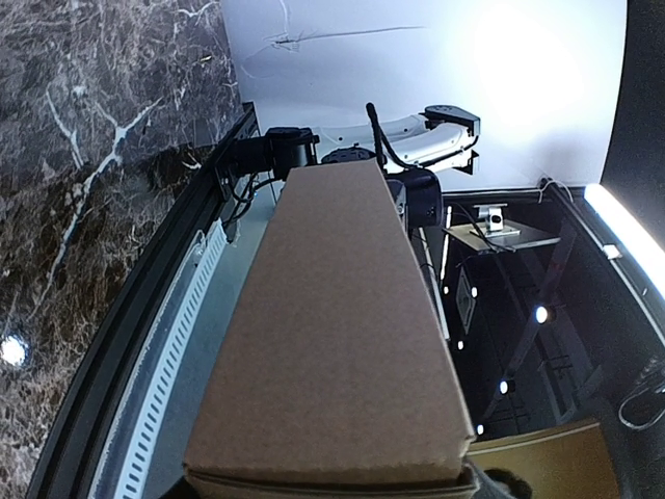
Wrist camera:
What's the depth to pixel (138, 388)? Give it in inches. 11.2 inches
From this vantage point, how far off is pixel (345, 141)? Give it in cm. 53.4 centimeters
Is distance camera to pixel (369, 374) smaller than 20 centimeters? yes
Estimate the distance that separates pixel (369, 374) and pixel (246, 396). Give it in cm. 2.4 centimeters
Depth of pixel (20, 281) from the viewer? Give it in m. 0.172 meters
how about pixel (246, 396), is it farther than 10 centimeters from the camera no
